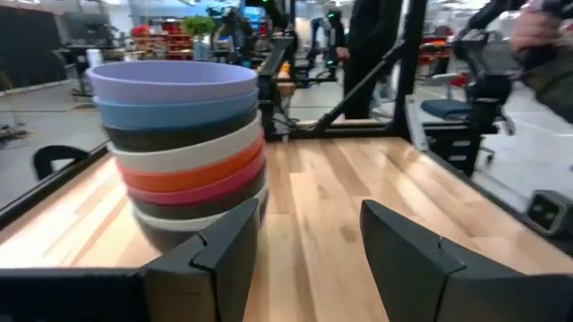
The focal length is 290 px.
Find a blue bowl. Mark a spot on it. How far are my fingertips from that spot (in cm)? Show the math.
Where the fingertips would meet: at (315, 214), depth ≈ 11.0 cm
Blue bowl: at (124, 116), depth ≈ 21.8 cm
Forward = object depth - fingertip depth = 21.8 - 11.0 = 10.8 cm
Right of the fingertips ≈ -13.5 cm
Down from the fingertips ≈ -5.5 cm
Total distance = √(forward² + right² + down²) = √(10.8² + (-13.5)² + (-5.5)²) = 18.1 cm
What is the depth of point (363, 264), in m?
0.338
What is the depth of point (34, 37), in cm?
435.4
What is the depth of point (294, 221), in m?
0.420
